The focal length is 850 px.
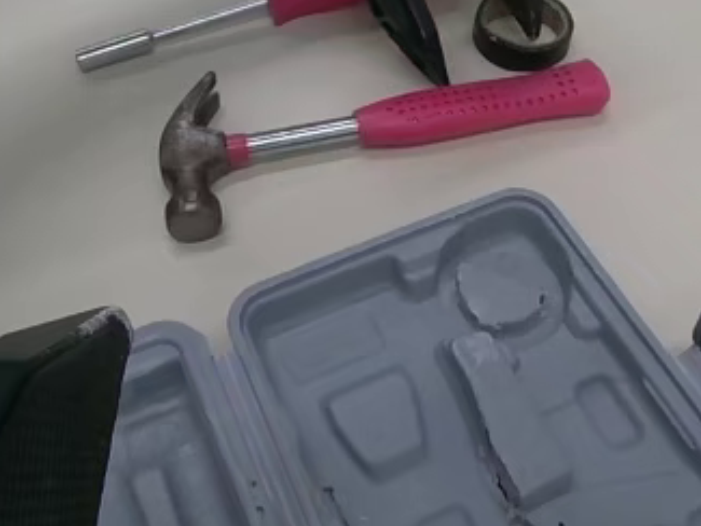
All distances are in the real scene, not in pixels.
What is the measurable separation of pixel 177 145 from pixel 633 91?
184 mm

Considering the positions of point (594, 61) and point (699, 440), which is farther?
point (594, 61)

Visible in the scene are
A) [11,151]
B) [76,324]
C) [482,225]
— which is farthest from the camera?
[11,151]

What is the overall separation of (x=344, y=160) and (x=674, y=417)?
0.507ft

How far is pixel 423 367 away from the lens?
10.60 inches

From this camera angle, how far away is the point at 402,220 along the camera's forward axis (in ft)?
1.024

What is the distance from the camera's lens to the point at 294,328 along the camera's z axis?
28.0 cm

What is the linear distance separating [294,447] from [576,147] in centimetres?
16.5

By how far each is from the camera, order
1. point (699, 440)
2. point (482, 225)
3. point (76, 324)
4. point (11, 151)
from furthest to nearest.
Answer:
point (11, 151), point (482, 225), point (699, 440), point (76, 324)

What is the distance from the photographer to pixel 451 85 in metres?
0.331

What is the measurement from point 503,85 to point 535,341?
111 mm

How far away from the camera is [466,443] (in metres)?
0.255

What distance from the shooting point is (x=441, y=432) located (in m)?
0.257

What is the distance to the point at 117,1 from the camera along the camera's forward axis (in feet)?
1.302

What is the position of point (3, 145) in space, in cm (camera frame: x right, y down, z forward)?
(-14.4, -4.9, 34.8)

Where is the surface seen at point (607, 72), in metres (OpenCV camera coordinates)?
(0.107, -0.080, 0.350)

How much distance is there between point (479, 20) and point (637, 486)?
7.87 inches

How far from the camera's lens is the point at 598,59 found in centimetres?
35.5

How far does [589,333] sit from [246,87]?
0.586 feet

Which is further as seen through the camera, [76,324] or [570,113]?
[570,113]

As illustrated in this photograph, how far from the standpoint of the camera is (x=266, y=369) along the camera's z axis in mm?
269

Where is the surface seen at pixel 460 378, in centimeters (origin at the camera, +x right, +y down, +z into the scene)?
(3.4, 3.6, 26.1)

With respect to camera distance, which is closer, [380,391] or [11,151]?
[380,391]
